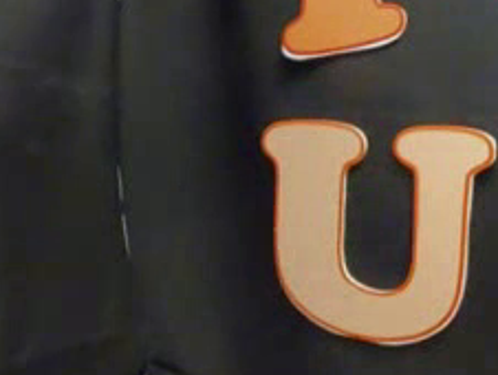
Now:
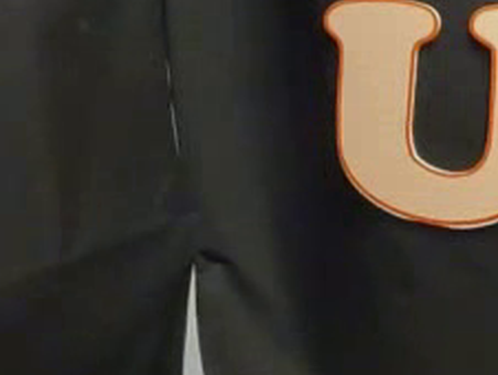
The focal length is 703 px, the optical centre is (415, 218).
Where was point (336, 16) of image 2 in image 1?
[271, 138]
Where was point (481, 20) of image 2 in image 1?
[404, 142]
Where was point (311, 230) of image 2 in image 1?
[260, 340]
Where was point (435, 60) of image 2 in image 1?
[362, 182]
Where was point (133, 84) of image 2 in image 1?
[85, 197]
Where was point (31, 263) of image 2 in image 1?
out of view
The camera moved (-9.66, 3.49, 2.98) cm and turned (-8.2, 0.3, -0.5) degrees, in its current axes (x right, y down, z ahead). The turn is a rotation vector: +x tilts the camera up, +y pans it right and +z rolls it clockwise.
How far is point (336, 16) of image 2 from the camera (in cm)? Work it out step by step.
In image 1: (271, 138)
Lens distortion: too large to triangulate
Depth: about 90.4 cm
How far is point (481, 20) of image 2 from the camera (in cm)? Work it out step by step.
In image 1: (404, 142)
Lens distortion: too large to triangulate
Depth: about 82.5 cm
